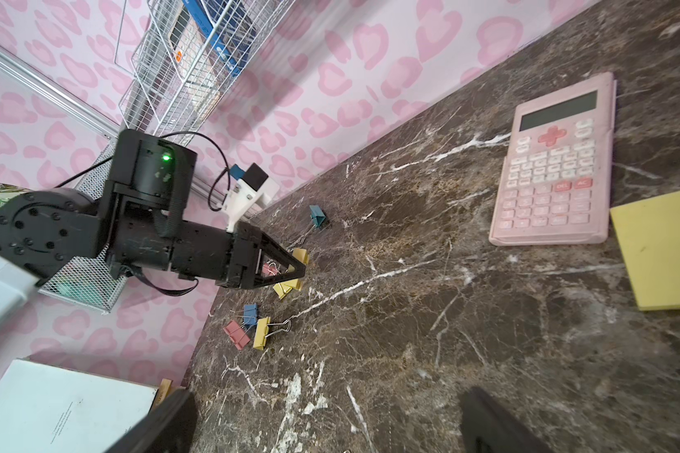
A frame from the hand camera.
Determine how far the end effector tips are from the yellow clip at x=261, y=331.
Approximately 17 in
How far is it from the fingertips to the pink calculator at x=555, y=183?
Approximately 11 in
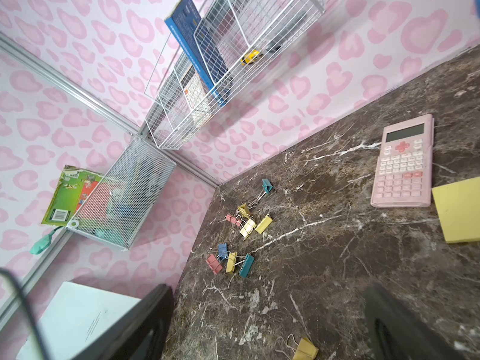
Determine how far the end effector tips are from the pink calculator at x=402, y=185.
Approximately 12 in
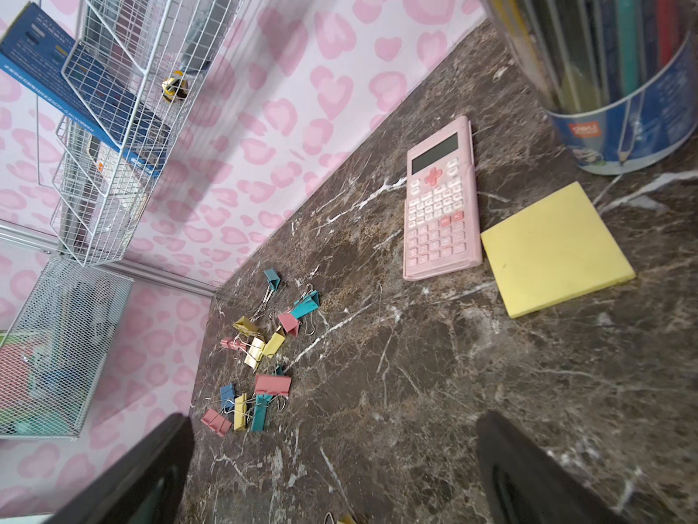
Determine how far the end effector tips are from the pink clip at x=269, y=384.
Approximately 14 in
